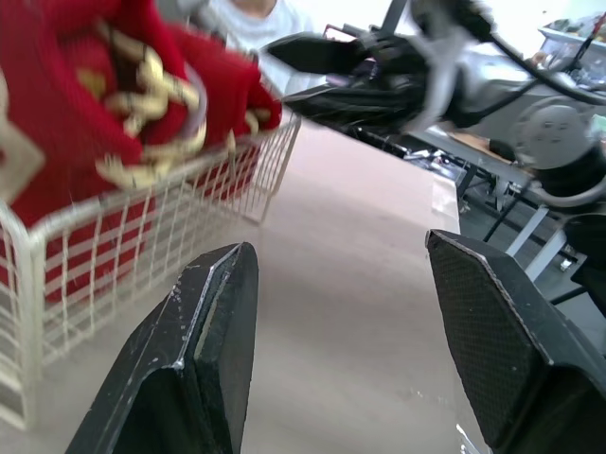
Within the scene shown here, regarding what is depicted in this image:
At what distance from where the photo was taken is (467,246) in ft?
0.26

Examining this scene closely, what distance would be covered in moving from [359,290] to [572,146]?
0.666ft

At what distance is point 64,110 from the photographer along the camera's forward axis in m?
0.12

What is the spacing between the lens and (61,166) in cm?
13.7

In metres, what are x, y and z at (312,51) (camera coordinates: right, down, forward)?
(0.005, -0.128, 0.274)

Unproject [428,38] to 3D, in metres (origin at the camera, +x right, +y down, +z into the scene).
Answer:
(0.082, -0.125, 0.248)

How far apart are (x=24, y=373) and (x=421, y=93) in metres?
0.27

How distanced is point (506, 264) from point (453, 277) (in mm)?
16

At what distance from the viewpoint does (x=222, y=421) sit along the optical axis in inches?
2.43

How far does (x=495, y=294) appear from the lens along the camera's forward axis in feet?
0.22

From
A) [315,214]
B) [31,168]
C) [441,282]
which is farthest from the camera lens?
[315,214]

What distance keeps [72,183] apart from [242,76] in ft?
0.31

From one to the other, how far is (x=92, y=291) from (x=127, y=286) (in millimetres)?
33

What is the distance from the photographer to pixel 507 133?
308 mm

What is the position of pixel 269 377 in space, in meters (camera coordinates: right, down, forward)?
(-0.020, 0.085, 0.211)

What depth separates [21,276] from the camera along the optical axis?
123mm

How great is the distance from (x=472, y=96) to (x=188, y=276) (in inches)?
11.20

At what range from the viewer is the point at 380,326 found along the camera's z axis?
0.921 ft

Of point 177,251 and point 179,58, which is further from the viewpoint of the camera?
point 177,251

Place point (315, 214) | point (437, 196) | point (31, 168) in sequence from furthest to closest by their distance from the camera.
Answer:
point (437, 196) > point (315, 214) > point (31, 168)

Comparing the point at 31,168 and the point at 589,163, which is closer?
the point at 31,168

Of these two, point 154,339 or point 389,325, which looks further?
point 389,325

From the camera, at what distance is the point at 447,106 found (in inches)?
11.19
